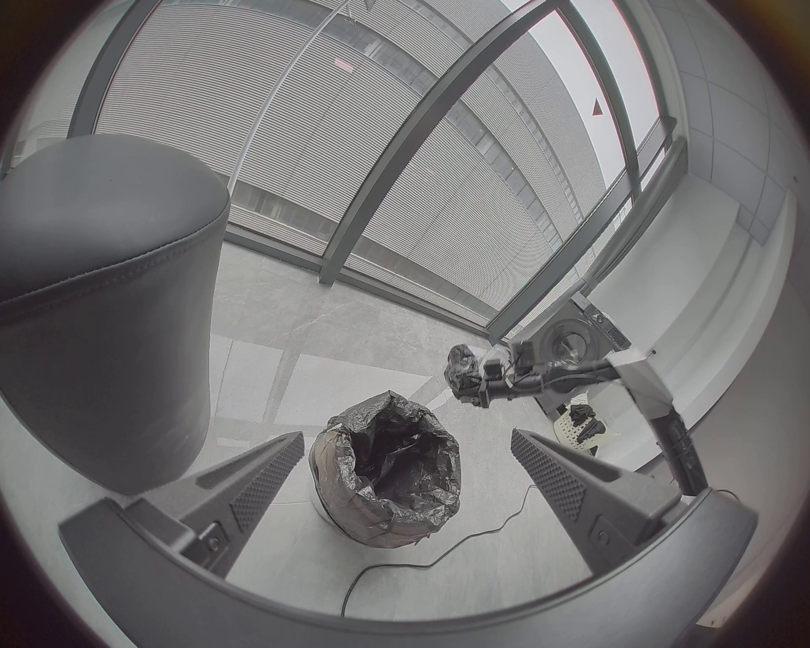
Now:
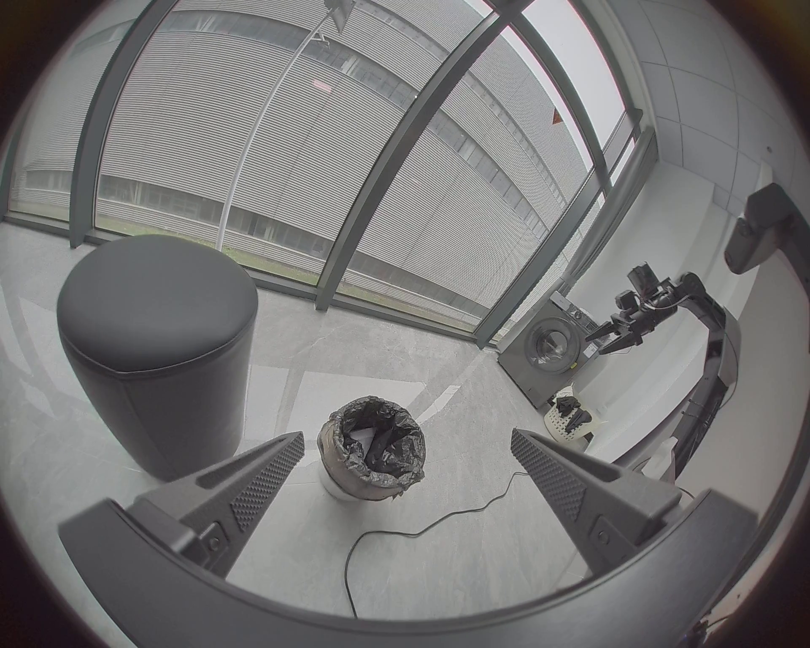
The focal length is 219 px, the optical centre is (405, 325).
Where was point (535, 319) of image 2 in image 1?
[554, 318]
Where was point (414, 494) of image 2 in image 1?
hidden
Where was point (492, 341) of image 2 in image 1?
[504, 339]
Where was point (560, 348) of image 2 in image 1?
[576, 352]
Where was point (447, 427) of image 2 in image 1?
[463, 432]
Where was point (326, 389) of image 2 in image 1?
[325, 378]
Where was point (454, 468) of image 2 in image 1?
[470, 481]
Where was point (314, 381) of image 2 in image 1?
[310, 367]
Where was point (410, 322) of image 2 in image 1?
[423, 309]
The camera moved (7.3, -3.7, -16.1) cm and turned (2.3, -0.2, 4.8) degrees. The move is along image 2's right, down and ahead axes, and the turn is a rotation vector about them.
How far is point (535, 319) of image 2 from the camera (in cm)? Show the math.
Same point in image 1: (554, 318)
Lens distortion: too large to triangulate
Estimated depth ≈ 171.2 cm
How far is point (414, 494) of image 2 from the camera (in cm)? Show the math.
Same point in image 1: hidden, so can't triangulate
Estimated depth ≈ 60.7 cm
